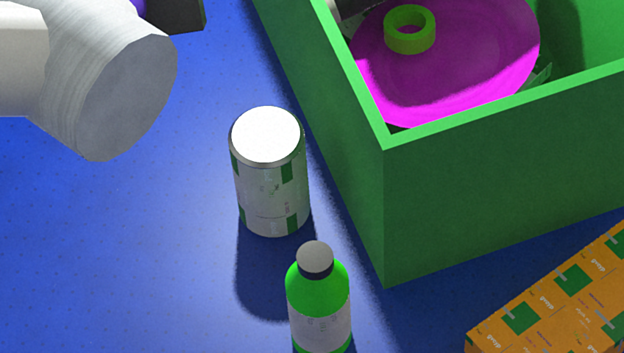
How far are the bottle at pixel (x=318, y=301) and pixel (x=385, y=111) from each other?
roughly 0.23 m
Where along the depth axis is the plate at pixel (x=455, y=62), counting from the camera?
About 1.41 m from the camera.
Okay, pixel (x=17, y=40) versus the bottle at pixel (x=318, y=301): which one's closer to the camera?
Pretty sure it's pixel (x=17, y=40).
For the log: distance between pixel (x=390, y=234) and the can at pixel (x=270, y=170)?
roughly 0.12 m
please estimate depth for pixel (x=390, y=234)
Close to 1.27 m.
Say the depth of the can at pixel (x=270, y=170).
Around 1.29 m.
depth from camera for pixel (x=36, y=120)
About 0.88 m.
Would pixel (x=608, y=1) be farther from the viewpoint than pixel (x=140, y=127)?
Yes
